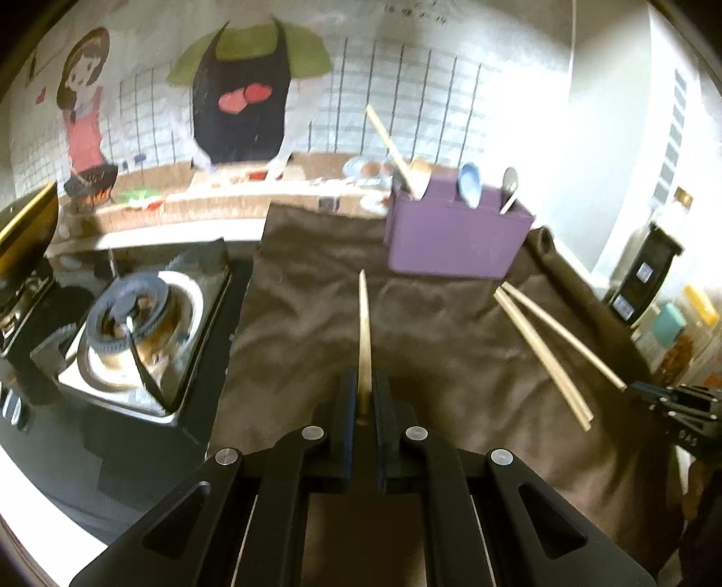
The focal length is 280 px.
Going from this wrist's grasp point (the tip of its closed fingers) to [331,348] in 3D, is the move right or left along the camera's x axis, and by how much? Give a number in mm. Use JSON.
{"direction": "left", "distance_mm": 28}

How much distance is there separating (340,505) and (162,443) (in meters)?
0.146

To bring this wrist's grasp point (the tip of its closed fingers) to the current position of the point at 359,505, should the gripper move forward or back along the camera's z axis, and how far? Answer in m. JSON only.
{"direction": "forward", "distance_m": 0.021}

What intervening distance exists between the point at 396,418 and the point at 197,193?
0.489m

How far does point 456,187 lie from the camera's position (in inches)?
13.28

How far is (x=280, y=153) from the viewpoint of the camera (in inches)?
14.83

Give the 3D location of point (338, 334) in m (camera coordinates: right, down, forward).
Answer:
(-0.022, 0.028, 0.262)

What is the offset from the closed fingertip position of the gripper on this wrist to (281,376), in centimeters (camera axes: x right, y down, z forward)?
(-6.6, 2.4, 8.8)

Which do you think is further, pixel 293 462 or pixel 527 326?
pixel 527 326

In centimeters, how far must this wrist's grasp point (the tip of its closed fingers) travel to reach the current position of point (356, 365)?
10.9

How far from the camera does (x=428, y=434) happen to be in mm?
74

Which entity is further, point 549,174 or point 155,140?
point 549,174

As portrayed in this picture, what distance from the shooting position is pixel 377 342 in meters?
0.261

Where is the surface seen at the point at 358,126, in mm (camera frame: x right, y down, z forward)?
(-5, -269, 358)

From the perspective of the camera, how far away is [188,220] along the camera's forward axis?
0.415 m

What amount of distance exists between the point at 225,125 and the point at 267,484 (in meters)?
0.468

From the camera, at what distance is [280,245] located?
0.341 m

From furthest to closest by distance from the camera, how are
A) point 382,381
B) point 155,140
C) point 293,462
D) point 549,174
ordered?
point 549,174, point 155,140, point 382,381, point 293,462

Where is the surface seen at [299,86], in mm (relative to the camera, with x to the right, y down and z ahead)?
(-91, -319, 305)

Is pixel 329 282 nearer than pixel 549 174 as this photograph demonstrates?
Yes

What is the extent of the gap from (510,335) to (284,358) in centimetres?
24.2

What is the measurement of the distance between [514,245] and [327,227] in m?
0.267

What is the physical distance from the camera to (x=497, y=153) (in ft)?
1.256

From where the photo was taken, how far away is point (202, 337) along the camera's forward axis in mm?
237

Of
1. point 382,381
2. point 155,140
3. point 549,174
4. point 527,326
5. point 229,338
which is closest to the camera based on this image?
point 382,381

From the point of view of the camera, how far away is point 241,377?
20.9 centimetres

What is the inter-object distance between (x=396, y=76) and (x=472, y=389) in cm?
42.0
